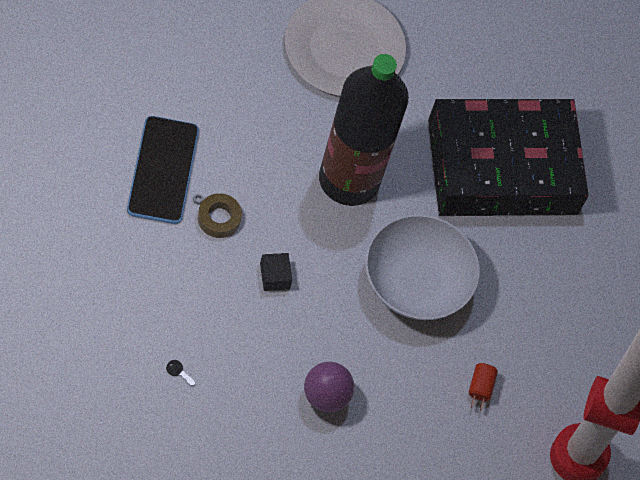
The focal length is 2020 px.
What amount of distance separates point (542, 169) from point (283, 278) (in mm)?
400

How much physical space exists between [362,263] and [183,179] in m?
0.27

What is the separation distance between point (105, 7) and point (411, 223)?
552 millimetres

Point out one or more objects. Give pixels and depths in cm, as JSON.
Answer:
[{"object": "plate", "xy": [341, 40], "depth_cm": 293.5}, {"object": "charger", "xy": [482, 382], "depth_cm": 270.3}]

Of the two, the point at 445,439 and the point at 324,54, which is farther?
the point at 324,54

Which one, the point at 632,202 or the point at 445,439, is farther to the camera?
the point at 632,202

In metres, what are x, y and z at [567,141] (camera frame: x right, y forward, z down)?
(0.348, 2.842, -0.139)

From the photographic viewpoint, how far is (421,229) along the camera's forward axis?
2788 millimetres

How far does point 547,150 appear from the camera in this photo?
9.290ft

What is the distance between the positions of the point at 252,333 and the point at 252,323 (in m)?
0.01

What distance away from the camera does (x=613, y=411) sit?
2.50m

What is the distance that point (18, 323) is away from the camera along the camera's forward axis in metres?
2.68

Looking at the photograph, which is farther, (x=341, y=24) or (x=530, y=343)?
(x=341, y=24)

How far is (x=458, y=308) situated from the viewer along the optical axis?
2.72 meters

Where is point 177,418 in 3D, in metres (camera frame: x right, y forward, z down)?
(-0.187, 2.648, 0.234)

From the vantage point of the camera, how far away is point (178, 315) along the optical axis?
2.71 meters

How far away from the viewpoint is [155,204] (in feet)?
9.10

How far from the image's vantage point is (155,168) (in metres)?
2.80
